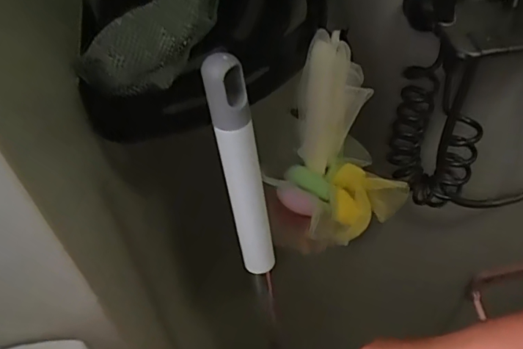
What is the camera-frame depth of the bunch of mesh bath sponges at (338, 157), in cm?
49.4
